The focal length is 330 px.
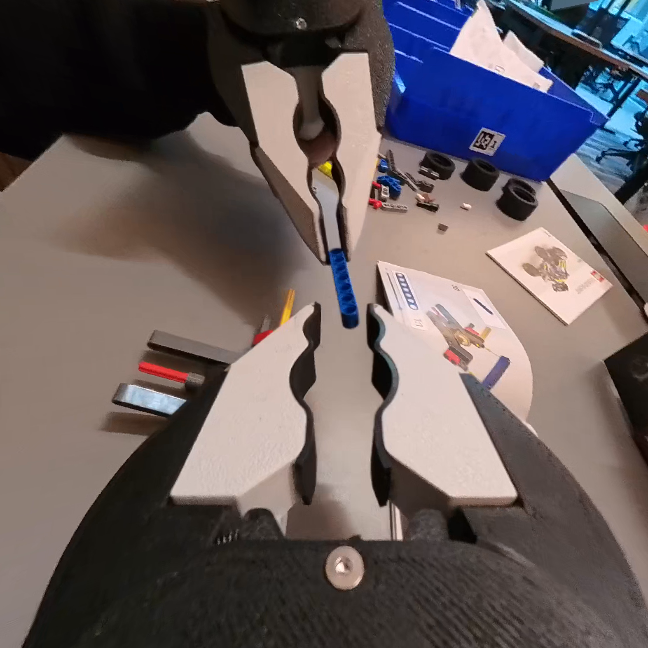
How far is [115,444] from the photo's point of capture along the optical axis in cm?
15.2

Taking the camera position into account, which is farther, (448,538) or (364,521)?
(364,521)

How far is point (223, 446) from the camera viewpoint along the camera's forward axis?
0.238 ft

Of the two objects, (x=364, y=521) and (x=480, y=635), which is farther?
(x=364, y=521)

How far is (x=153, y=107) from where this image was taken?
264mm

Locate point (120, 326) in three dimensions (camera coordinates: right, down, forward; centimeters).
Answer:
(-11.0, 0.2, 18.8)

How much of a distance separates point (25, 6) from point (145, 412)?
28.2 cm

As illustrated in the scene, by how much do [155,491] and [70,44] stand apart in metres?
0.312

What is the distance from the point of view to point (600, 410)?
0.242 meters

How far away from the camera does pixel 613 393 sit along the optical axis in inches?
10.16

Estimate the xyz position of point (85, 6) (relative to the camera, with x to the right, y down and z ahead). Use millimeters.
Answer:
(-150, -201, 230)

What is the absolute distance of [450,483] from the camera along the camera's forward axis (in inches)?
2.48

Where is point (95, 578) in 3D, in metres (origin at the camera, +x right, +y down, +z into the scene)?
(-0.035, 0.040, 0.052)

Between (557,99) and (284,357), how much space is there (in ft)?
1.759

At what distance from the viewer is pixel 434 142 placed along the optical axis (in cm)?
46.5

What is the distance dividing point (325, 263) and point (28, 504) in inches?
6.25

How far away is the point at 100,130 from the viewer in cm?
28.3

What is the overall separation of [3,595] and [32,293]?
0.137 m

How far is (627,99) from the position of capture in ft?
13.416

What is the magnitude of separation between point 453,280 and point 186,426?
27.2 cm
